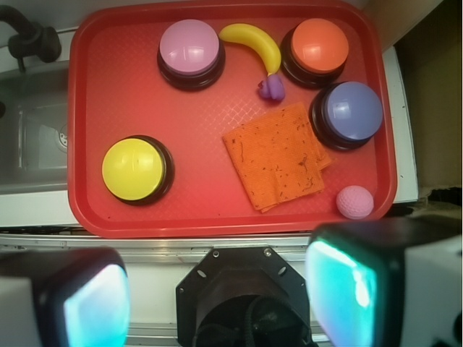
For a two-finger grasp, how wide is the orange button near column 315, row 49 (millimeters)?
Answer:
It measures about 72 mm.
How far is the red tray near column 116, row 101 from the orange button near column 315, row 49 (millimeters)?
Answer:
My estimate is 259 mm.
